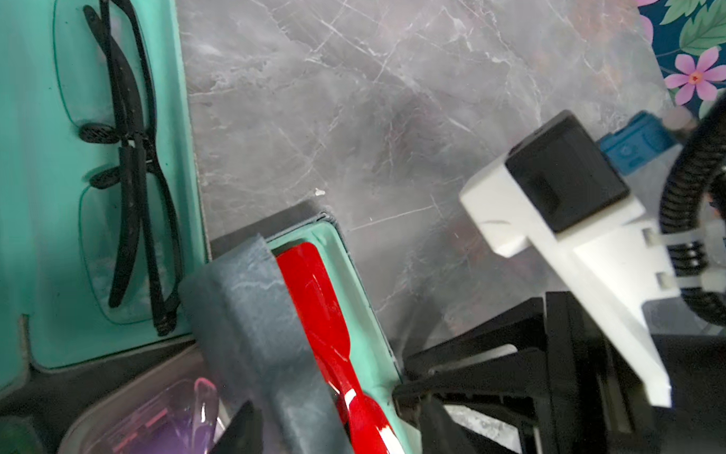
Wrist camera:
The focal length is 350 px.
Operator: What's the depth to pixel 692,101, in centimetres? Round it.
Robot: 46 cm
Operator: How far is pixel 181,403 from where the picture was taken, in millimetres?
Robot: 143 mm
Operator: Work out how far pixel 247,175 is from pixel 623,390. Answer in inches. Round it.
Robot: 7 in
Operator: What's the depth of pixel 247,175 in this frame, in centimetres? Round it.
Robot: 18 cm
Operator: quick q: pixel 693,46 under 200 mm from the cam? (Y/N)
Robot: N
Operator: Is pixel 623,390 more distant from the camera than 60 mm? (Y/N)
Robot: Y
